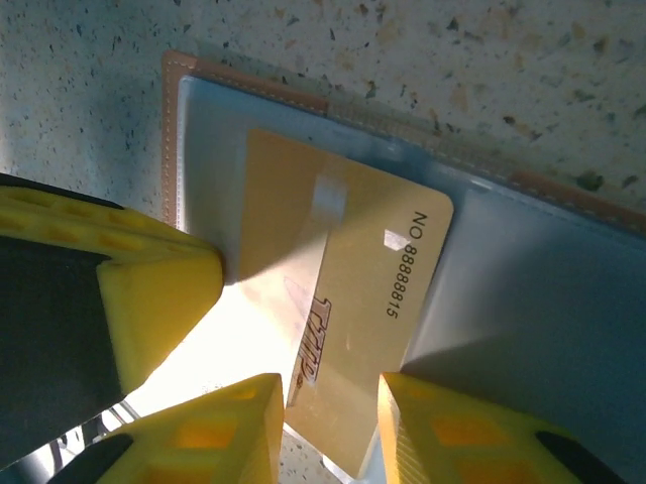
The front-to-back separation from the point at 371,313 back to the point at 137,23 is 1.1 in.
The front-to-back separation from the point at 582,345 back to the point at 178,269 is 1.1 in.
The front-to-back separation from the point at 407,143 back to the point at 265,151 is 0.9 in.
The camera is separated from the point at 49,294 by 3.1 in.
The segment joining the point at 582,345 and the point at 371,313 has a length of 1.8 in.
The segment joining the point at 265,151 and the point at 407,143 has a length of 1.6 in.
